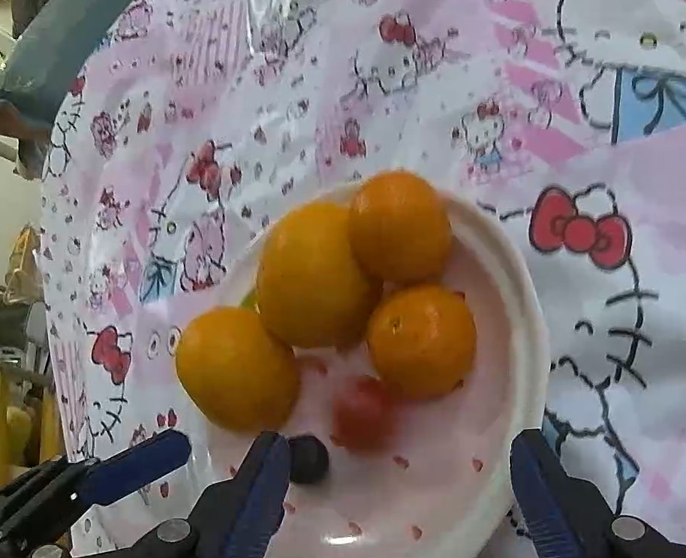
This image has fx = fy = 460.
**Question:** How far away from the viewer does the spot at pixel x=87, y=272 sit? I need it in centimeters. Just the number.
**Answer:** 37.5

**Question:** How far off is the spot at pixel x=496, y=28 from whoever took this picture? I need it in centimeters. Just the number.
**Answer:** 22.2

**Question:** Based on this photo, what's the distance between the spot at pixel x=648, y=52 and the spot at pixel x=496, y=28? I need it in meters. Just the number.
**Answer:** 0.090

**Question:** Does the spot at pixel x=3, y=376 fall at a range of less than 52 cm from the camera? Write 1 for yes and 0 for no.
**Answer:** 0

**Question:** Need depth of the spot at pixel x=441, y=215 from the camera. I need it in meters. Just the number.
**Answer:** 0.171

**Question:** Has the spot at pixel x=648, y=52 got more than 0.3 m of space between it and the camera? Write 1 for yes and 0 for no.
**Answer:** 0

